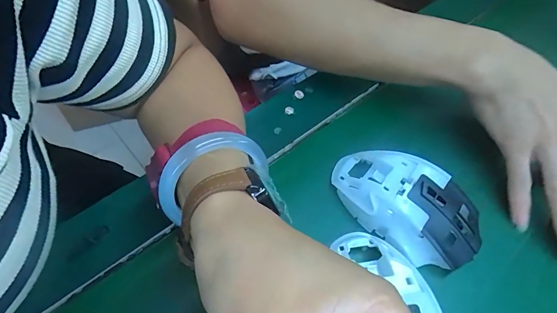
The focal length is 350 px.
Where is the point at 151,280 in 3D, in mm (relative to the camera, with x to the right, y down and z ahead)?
(-93, 91, 257)

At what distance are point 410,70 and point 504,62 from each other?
0.223ft

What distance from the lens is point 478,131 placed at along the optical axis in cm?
32.4

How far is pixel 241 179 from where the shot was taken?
6.78 inches

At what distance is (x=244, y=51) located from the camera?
58.1 cm

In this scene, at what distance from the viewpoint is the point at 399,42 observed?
0.939ft

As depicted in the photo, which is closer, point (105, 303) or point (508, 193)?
point (105, 303)

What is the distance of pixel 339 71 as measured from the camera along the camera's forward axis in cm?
33.4

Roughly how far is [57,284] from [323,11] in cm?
28.8

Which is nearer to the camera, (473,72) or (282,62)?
(473,72)

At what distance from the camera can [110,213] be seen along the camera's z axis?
269 millimetres

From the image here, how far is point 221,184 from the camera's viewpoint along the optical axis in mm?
169

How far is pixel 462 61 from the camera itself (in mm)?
273

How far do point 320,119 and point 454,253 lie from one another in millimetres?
157

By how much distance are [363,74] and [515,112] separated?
12.5cm

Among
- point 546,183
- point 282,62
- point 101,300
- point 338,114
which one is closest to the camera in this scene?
point 101,300

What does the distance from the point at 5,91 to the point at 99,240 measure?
0.13m

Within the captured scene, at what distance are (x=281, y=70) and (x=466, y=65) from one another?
0.31 metres

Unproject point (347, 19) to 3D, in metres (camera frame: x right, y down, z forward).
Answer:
(0.058, -0.115, 0.296)

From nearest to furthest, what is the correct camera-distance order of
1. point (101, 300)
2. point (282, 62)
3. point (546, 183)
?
point (101, 300), point (546, 183), point (282, 62)

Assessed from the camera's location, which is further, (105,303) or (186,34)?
(186,34)

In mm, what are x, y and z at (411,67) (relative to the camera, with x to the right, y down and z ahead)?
(111, -74, 293)

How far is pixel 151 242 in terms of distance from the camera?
0.853ft
